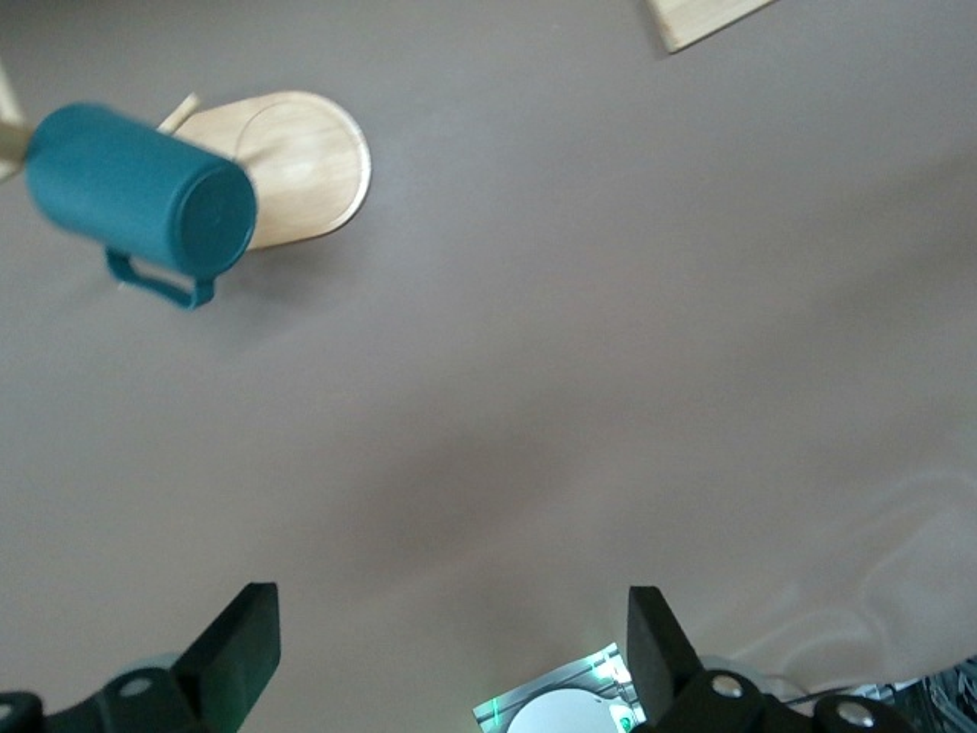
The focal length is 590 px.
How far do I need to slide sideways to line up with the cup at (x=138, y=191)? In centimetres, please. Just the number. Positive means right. -18.5
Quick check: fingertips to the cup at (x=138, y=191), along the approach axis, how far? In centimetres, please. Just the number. 17.1
